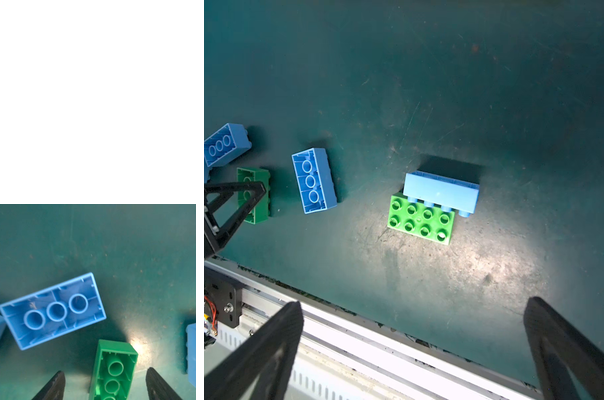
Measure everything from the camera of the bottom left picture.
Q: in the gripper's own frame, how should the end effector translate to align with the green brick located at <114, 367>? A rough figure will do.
1 cm to the right / 0 cm up
